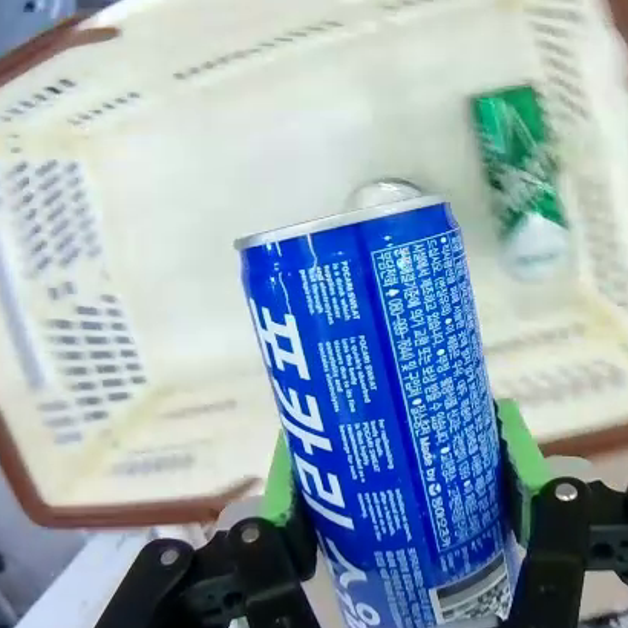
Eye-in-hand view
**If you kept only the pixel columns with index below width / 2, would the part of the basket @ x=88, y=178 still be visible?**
yes

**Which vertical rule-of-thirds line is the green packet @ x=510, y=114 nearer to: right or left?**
right

